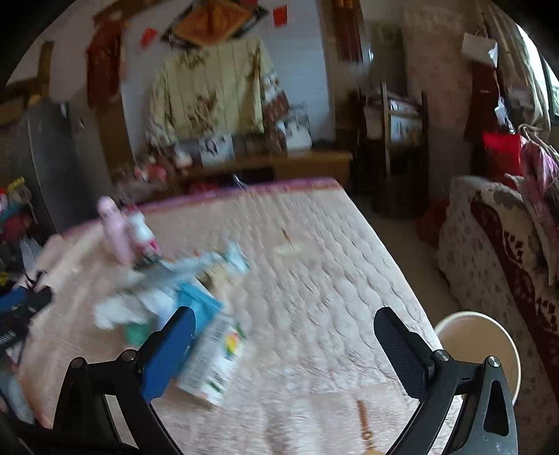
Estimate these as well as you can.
Question: Which of these two is further from the camera: the spot at column 265, row 270, the spot at column 267, row 138? Tell me briefly.
Answer: The spot at column 267, row 138 is more distant.

Question: I'd like the distance from the camera to the spot at column 207, row 180. I need it in cm. Tell me briefly.
Answer: Maybe 147.1 centimetres.

Question: Please compare the spot at column 120, row 112 and the spot at column 164, row 222 and say which is nearer to the camera. Tell me briefly.
Answer: I'd say the spot at column 164, row 222.

